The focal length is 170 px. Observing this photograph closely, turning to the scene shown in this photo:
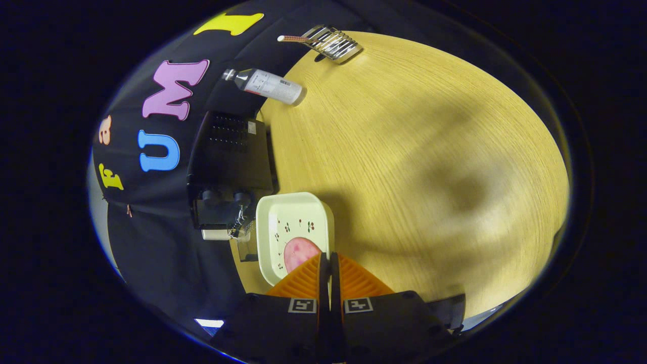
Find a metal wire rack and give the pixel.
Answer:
(331, 43)

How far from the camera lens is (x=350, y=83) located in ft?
0.70

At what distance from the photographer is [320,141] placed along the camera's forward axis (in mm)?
259

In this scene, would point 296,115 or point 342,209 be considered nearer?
point 342,209

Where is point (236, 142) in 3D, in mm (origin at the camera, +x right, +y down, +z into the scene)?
(-205, -117, 316)

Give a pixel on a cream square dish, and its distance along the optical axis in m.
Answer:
[294, 233], 0.191 m

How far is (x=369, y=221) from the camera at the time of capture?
18.5 cm

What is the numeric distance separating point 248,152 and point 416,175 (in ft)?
1.08

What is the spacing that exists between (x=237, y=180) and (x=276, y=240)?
155 millimetres

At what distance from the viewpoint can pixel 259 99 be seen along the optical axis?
22.91 inches

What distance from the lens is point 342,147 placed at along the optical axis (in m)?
0.22

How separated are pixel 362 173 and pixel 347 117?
0.333 feet

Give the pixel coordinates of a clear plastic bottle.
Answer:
(266,85)

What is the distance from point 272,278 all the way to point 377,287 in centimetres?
17.0

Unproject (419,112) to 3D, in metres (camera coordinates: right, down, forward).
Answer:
(0.097, -0.093, 0.140)

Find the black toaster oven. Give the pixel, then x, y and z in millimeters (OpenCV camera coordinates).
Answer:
(227, 171), at (-189, -37, 269)

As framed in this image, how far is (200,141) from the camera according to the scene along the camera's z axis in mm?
252

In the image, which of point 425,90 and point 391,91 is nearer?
point 425,90

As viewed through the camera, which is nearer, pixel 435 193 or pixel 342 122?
pixel 435 193

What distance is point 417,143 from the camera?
0.14 metres

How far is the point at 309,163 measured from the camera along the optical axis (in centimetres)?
27.7

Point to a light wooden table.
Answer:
(415, 167)
